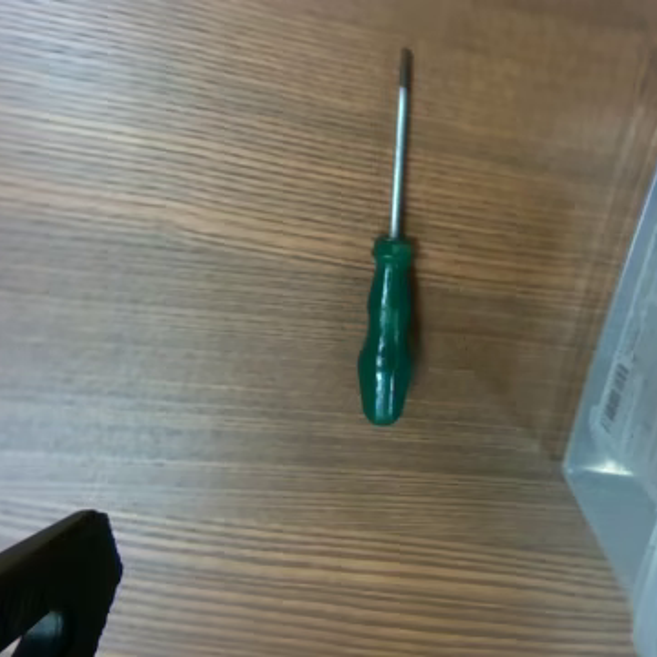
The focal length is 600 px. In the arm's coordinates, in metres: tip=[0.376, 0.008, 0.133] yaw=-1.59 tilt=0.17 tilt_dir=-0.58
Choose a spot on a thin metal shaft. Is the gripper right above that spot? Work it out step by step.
Thin metal shaft: at (406, 53)
Spot straight below the gripper: (367, 311)
Error right in the image ≈ 0.014 m
Error up in the image ≈ 0.090 m
Image right, in the arm's axes = (cos(yaw), sin(yaw)) = (cos(-1.59), sin(-1.59)) = (-0.019, -1.000)
Image up, in the arm's axes = (-sin(yaw), cos(yaw)) = (1.000, -0.019)
Move = error right × image right + error up × image up = 0.014 × (-0.019, -1.000) + 0.090 × (1.000, -0.019) = (0.090, -0.016) m
New position = tip + move = (0.376, 0.008) + (0.090, -0.016) = (0.466, -0.008) m
Distance to move = √(0.090² + (-0.016)²) = 0.091 m
Lined up (within 0.02 m)? 0.091 ≥ 0.02, so no
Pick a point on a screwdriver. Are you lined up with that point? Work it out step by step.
Screwdriver: at (385, 356)
Spot straight below the gripper: (367, 311)
Error right in the image ≈ 0.007 m
Error up in the image ≈ -0.016 m
Image right, in the arm's axes = (cos(yaw), sin(yaw)) = (cos(-1.59), sin(-1.59)) = (-0.019, -1.000)
Image up, in the arm's axes = (-sin(yaw), cos(yaw)) = (1.000, -0.019)
Move = error right × image right + error up × image up = 0.007 × (-0.019, -1.000) + (-0.016) × (1.000, -0.019) = (-0.016, -0.007) m
New position = tip + move = (0.376, 0.008) + (-0.016, -0.007) = (0.360, 0.001) m
Distance to move = √((-0.016)² + (-0.007)²) = 0.017 m
Lined up (within 0.02 m)? 0.017 < 0.02, so yes
